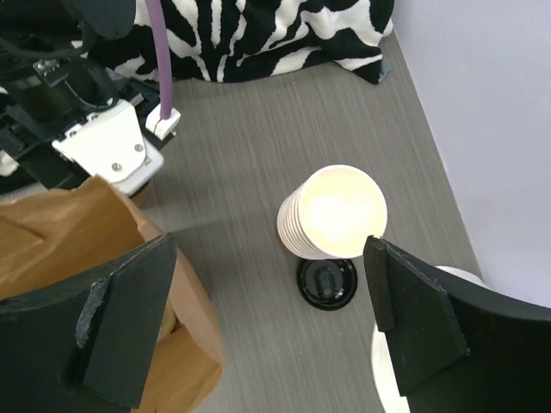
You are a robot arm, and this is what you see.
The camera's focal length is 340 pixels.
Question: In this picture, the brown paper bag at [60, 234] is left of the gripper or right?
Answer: left

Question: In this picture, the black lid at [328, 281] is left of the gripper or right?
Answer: right

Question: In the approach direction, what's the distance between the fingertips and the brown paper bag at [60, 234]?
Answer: approx. 0.037 metres

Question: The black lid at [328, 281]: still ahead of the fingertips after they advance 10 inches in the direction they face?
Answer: no

